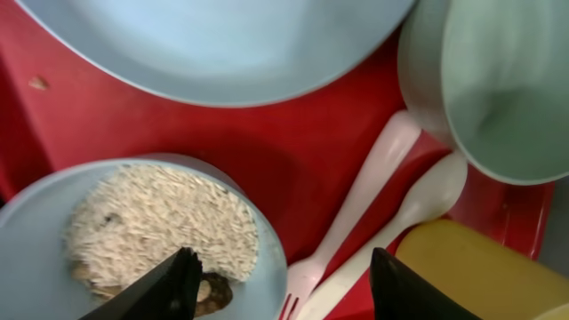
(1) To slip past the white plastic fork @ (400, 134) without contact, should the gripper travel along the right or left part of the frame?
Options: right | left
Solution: left
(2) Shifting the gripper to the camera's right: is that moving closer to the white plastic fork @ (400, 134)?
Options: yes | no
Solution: yes
